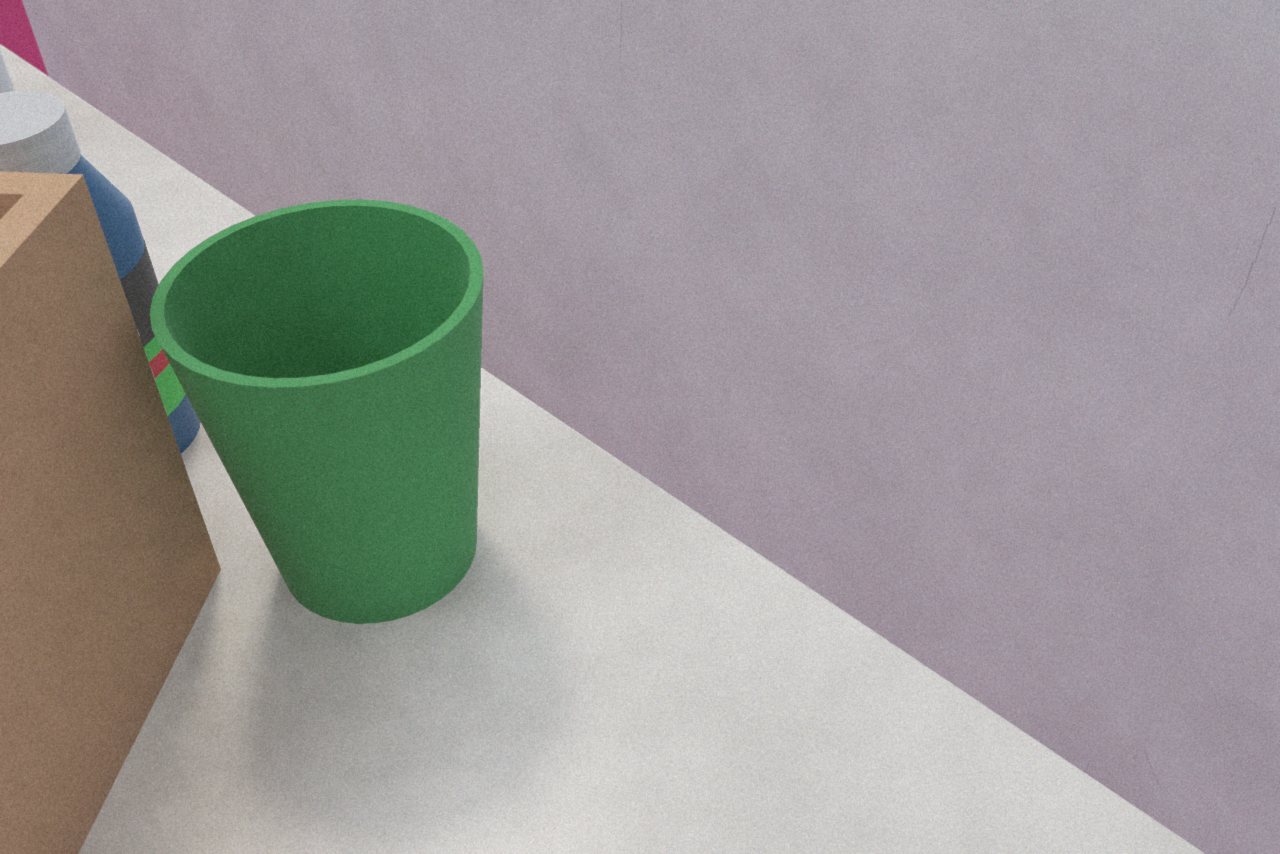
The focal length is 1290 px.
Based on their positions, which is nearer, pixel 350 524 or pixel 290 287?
pixel 350 524

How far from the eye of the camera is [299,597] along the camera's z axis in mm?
334

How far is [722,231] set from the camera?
647 millimetres

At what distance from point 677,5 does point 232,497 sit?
13.28 inches

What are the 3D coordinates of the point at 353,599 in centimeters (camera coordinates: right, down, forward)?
(-7.2, 4.3, 32.3)

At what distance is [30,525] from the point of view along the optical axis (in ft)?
0.85

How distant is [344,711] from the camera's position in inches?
12.23

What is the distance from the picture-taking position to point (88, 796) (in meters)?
0.29

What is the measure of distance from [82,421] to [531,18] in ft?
1.51

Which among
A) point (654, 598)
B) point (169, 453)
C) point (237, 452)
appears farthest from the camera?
point (654, 598)

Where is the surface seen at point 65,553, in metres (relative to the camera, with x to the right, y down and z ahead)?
(-0.121, 0.027, 0.271)

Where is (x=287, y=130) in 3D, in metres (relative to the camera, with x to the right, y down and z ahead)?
(-0.260, -0.219, 0.952)

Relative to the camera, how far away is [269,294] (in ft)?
1.07

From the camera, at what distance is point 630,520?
0.36 meters

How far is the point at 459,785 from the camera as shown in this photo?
0.964 ft

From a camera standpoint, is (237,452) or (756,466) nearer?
(237,452)

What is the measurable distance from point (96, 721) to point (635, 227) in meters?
0.46

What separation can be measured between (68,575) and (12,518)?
0.082ft

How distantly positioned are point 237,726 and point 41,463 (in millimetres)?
84

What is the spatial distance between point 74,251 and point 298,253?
0.07 m

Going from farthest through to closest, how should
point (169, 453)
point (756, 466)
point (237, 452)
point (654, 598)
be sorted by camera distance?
point (756, 466), point (654, 598), point (169, 453), point (237, 452)

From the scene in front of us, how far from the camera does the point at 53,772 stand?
0.27 metres

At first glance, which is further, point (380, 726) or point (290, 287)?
point (290, 287)
